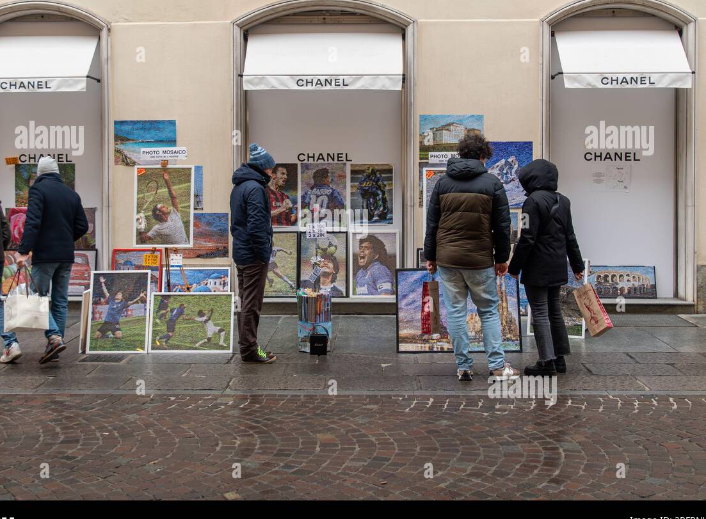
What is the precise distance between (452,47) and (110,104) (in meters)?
4.57

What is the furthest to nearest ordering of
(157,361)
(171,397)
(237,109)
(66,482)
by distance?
(237,109) → (157,361) → (171,397) → (66,482)

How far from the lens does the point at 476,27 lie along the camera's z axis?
33.2ft

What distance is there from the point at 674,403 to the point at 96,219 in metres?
7.73

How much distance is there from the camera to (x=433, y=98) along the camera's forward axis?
10157 millimetres

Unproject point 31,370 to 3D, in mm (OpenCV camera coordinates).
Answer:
(-3044, 1053, 7273)

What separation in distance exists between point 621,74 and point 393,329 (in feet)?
14.1

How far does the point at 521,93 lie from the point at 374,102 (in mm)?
1962

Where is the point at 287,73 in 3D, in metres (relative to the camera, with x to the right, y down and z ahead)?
(-0.84, -2.37, 9.87)

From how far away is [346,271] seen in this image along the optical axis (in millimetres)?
10488

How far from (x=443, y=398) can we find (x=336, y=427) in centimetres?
118

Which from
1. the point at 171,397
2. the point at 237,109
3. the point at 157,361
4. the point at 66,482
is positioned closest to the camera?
the point at 66,482

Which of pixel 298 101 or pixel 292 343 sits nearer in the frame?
pixel 292 343

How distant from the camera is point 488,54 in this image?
10.1 metres

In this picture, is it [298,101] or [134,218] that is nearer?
[134,218]

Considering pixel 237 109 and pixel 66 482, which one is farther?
pixel 237 109

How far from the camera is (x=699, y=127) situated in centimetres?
1015

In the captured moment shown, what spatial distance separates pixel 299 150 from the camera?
34.8 ft

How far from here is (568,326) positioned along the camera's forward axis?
869cm

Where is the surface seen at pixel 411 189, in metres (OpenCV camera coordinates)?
(0.77, -0.93, 10.21)

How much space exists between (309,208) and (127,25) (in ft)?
11.2

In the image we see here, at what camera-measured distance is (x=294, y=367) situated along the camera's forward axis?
24.4 ft

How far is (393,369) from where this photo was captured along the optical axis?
7.36m
